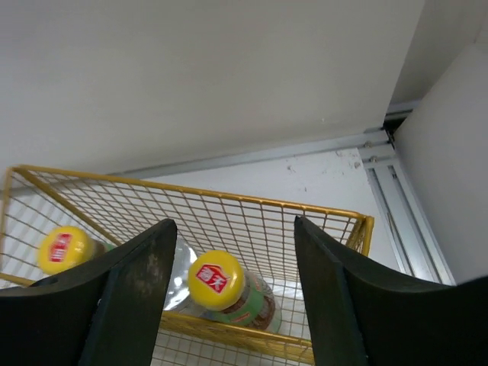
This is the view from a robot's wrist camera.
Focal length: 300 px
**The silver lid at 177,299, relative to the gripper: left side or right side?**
left

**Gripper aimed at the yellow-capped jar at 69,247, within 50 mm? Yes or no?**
no

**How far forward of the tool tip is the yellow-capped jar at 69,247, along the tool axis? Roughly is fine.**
around 11 mm

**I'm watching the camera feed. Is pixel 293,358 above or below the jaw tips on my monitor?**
below

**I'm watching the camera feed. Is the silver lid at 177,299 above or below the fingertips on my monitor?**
below

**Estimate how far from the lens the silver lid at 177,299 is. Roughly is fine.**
around 204 mm

